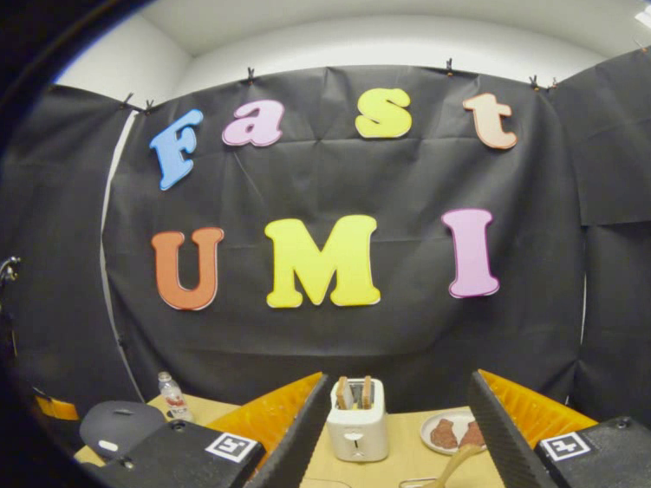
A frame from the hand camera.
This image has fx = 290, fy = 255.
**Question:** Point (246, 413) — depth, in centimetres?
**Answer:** 9.6cm.

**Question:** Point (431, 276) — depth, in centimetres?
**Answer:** 83.2cm.

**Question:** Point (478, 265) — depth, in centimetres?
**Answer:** 80.2cm.

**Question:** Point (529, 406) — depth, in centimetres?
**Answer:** 7.4cm.

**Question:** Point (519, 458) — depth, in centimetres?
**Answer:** 4.6cm.

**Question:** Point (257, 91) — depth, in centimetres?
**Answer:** 97.6cm.

